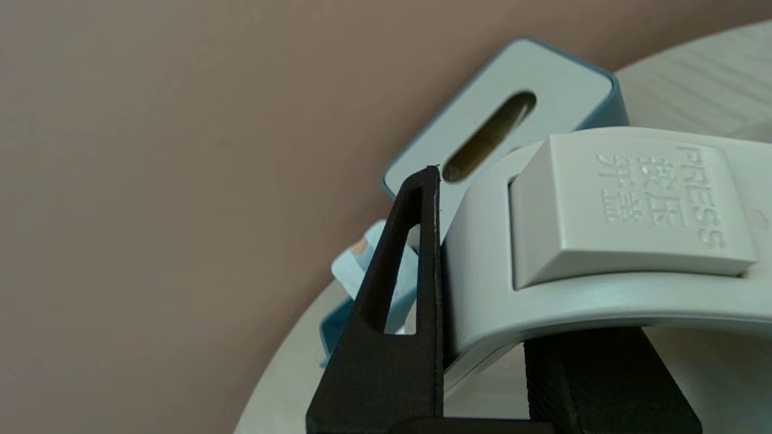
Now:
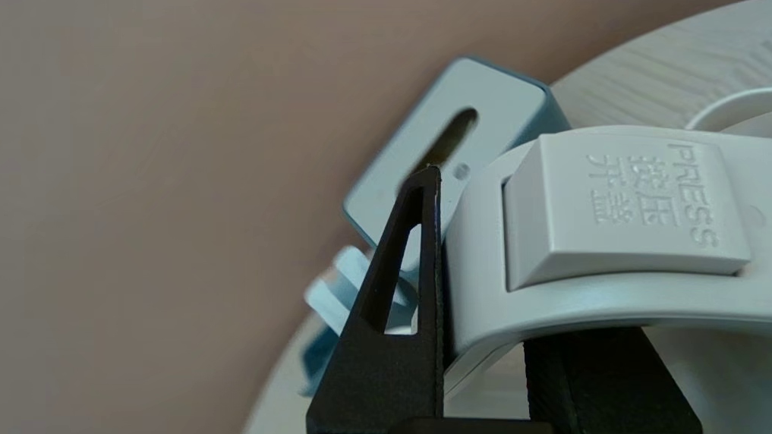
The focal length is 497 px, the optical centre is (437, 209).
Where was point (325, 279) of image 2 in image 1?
[352, 250]
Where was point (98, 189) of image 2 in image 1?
[140, 131]
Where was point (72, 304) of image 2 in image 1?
[97, 248]
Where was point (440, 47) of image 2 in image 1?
[501, 25]
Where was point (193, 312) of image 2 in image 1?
[216, 270]
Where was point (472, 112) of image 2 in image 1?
[529, 96]
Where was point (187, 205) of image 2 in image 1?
[226, 159]
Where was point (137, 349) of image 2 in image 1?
[154, 301]
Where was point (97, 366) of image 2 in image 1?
[113, 315]
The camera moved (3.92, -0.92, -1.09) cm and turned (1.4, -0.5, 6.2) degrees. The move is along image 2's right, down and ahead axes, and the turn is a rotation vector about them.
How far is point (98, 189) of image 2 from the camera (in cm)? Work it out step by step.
In image 1: (140, 131)
Lens distortion: small
Without the rotation = (140, 131) rotated by (-1.4, 0.5, -6.2) degrees = (141, 176)
Parallax in x = 141 - 98 = 43 px
Pixels from centre = 141 - 437 = -296 px
Depth = (focal length · move right - pixels from centre · move ahead) / parallax = (497 · 3.92 - (-296) · (-1.09)) / 43 = (1948.24 - 322.64) / 43 = 1625.6 / 43 = 37.8 cm
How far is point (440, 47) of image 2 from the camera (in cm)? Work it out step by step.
In image 1: (501, 25)
Lens distortion: small
Without the rotation = (501, 25) rotated by (-1.4, 0.5, -6.2) degrees = (485, 32)
Parallax in x = 485 - 440 = 45 px
Pixels from centre = 485 - 437 = 48 px
Depth = (focal length · move right - pixels from centre · move ahead) / parallax = (497 · 3.92 - 48 · (-1.09)) / 45 = (1948.24 - (-52.32)) / 45 = 2000.56 / 45 = 44.5 cm
